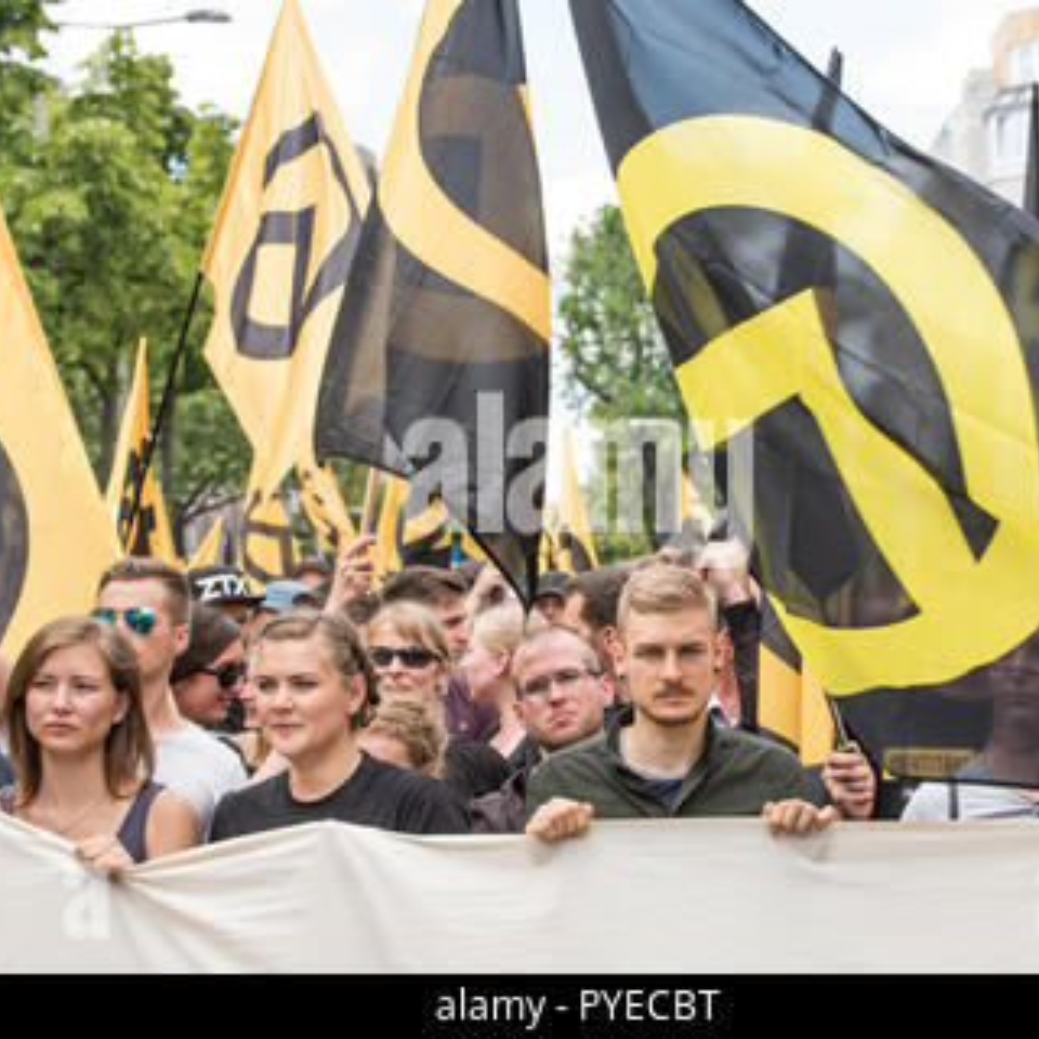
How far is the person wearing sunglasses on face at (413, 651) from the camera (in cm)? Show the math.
Edge pixels: (412, 601), (438, 715)
Physical size ≈ 36.5 cm
Size in pixels = √((438 − 412)² + (715 − 601)²) = 117 px
Focal length ≈ 1900 px
Distance from the camera = focal length × physical size ÷ size in pixels = 1900 × 36.5 ÷ 117 = 592.7 cm
